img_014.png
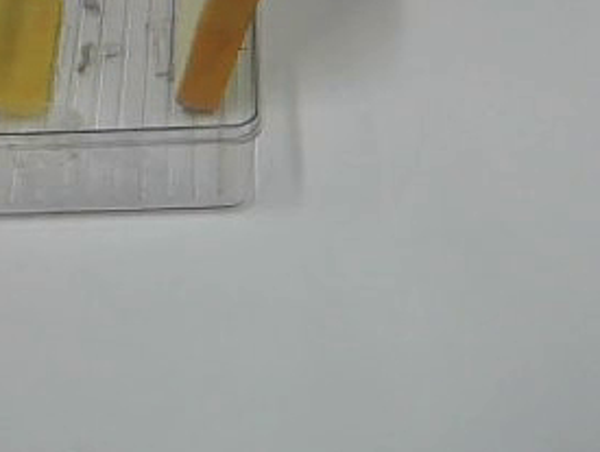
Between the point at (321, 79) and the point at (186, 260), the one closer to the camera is the point at (186, 260).
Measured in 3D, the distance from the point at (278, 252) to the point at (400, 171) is 2.5 in.
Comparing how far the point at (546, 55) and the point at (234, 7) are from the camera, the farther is the point at (546, 55).
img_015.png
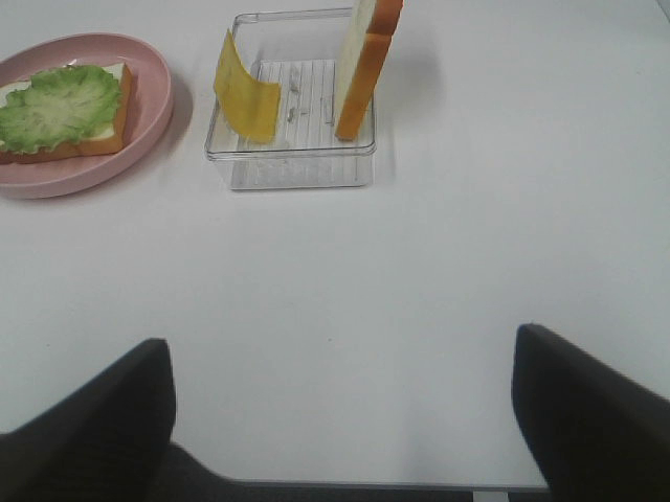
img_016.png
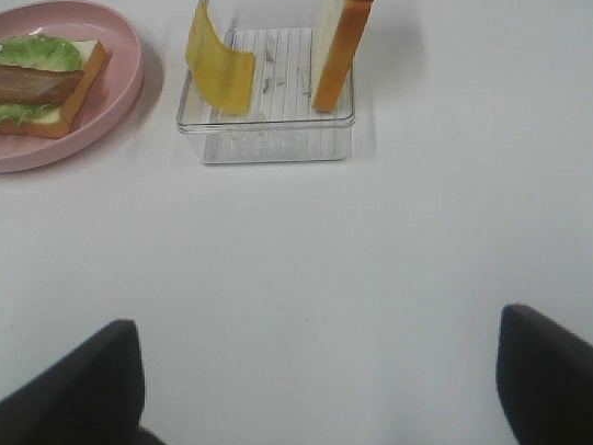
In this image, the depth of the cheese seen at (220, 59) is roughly 19.4 in.
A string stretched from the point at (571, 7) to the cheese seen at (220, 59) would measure 13.2 in.
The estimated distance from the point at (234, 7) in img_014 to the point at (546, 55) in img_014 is 5.9 in.
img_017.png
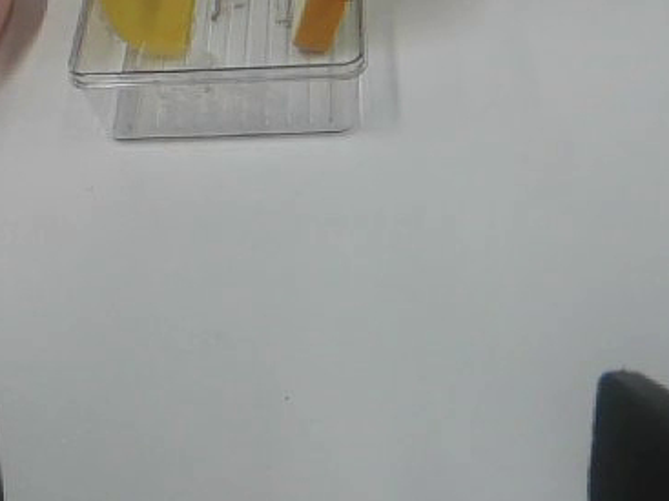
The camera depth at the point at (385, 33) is 18.6 in.
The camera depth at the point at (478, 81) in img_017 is 17.8 in.
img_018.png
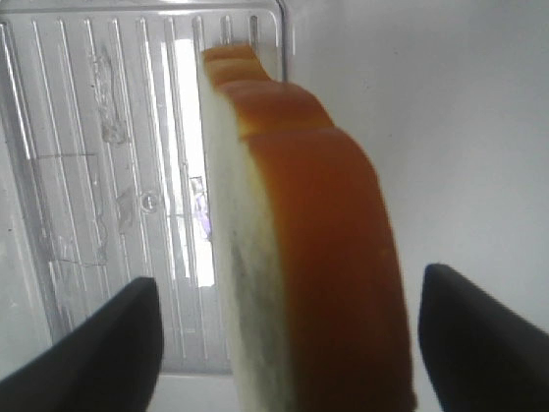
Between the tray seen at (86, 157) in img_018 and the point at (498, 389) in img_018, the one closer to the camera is the point at (498, 389) in img_018.
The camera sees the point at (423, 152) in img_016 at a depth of 17.0 in.
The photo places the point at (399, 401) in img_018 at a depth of 3.1 in.
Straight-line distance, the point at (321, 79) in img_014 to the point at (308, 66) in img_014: 0.4 in.
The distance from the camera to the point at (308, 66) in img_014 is 19.4 in.
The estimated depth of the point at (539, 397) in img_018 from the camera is 2.8 in.
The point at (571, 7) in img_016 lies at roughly 20.3 in from the camera.
